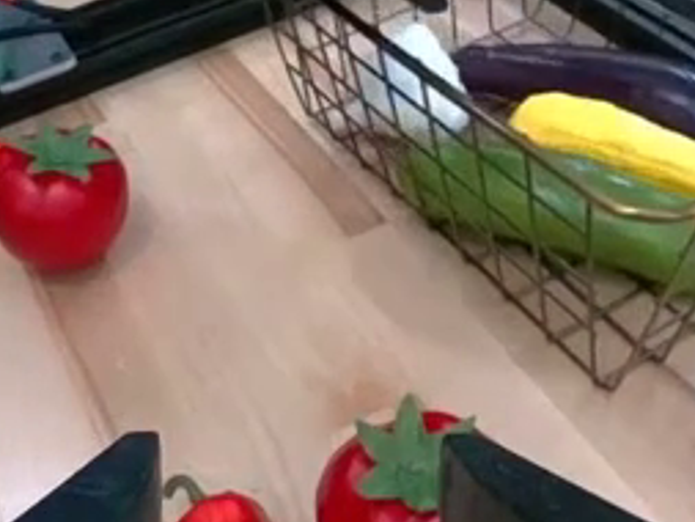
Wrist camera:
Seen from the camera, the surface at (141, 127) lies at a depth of 524 millimetres.
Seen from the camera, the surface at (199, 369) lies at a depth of 393 millimetres.
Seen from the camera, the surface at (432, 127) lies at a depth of 433 millimetres.
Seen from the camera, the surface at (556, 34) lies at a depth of 555 millimetres.
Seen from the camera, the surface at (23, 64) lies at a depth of 536 millimetres.
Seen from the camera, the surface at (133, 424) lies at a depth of 374 millimetres.
